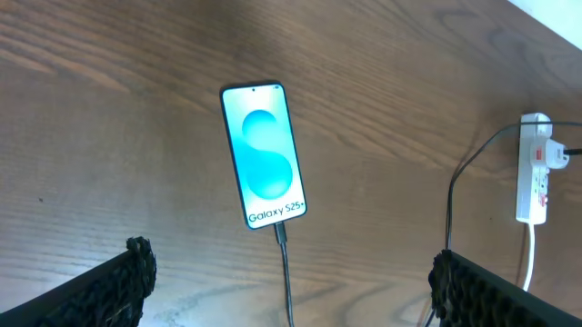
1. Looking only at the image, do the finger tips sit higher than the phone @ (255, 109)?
no
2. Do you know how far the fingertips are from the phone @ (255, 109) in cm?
25.5 cm
